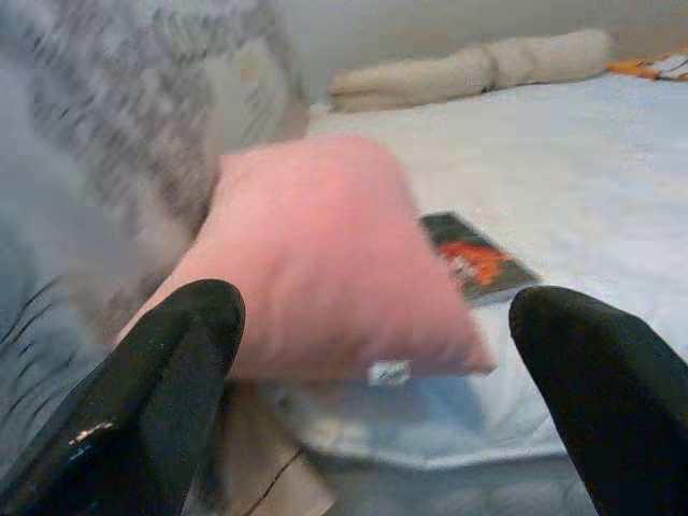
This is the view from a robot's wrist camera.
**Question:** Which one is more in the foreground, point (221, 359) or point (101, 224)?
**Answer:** point (221, 359)

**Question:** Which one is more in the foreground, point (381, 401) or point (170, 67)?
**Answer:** point (381, 401)

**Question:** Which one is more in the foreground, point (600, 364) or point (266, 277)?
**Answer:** point (600, 364)

